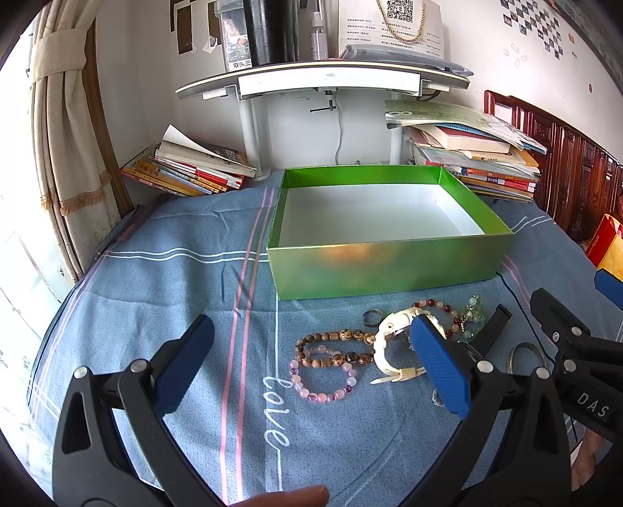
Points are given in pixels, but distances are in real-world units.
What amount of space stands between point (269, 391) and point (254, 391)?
1.4 cm

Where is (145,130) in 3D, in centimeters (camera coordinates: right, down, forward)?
(-45.4, -32.1, 48.1)

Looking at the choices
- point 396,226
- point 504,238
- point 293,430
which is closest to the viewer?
point 293,430

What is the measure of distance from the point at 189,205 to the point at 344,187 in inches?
12.43

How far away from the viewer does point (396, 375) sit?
0.163m

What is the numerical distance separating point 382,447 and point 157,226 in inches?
19.39

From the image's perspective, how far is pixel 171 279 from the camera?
0.929 ft

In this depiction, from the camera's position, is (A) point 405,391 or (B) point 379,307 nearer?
(A) point 405,391

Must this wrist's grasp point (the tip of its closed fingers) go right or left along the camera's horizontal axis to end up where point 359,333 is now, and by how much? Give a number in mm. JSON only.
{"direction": "right", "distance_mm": 44}

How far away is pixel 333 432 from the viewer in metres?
0.143

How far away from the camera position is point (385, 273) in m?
0.227

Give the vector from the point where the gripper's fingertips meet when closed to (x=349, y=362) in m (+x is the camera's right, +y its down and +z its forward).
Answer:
(0.033, 0.064, 0.056)

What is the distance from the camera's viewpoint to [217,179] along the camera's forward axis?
18.18 inches

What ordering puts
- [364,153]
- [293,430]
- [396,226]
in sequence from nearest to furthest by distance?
[293,430]
[396,226]
[364,153]

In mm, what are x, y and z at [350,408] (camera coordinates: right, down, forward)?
(31, 128, 158)

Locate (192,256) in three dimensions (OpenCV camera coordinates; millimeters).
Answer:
(-173, 12, 318)

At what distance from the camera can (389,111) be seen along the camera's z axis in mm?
347

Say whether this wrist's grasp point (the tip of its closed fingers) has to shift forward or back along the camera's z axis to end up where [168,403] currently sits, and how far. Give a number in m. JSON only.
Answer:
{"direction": "back", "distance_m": 0.072}

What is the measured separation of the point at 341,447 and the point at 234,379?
10.9 centimetres

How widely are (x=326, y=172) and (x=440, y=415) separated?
1.146 ft

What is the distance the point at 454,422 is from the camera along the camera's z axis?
129 mm

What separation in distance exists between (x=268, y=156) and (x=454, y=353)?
0.609m

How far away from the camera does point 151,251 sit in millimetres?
343

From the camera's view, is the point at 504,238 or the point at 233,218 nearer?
the point at 504,238

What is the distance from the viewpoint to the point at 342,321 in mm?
228

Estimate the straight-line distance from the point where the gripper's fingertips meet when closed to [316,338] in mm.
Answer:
93

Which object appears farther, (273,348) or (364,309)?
(364,309)
